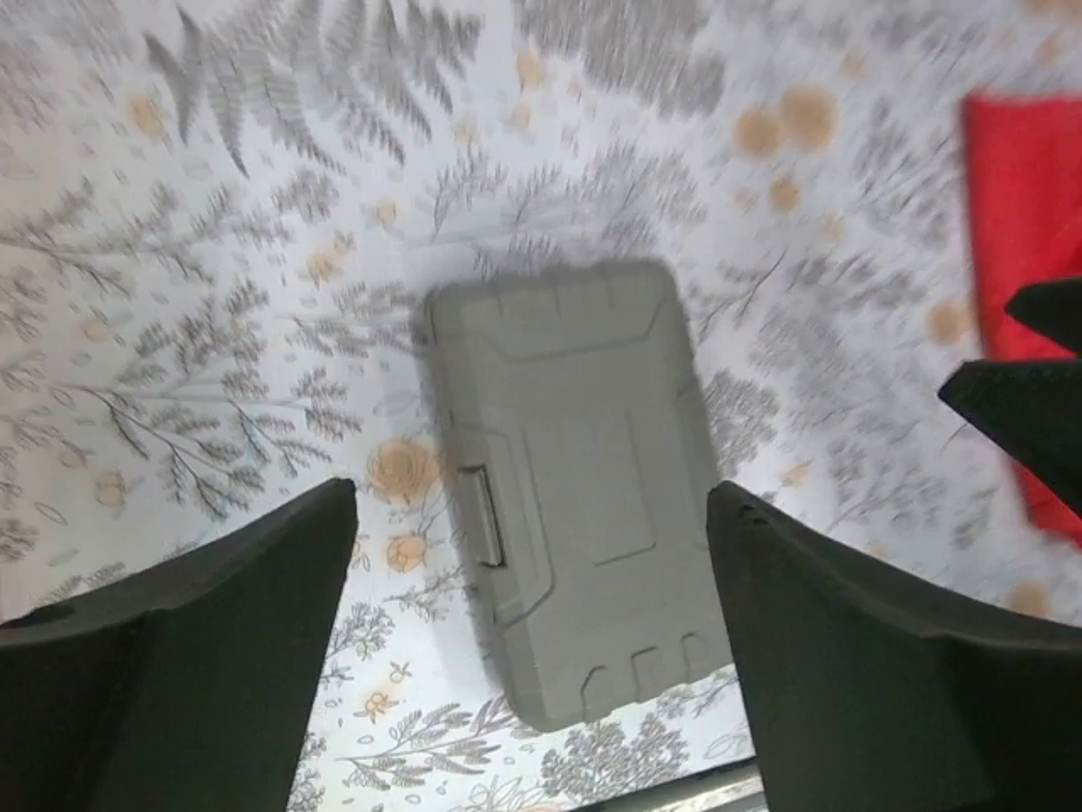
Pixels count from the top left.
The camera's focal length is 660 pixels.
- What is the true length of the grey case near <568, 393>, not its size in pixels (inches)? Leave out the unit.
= 7.5
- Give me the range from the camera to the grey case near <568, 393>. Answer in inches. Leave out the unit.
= 11.2
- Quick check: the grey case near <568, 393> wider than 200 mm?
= no
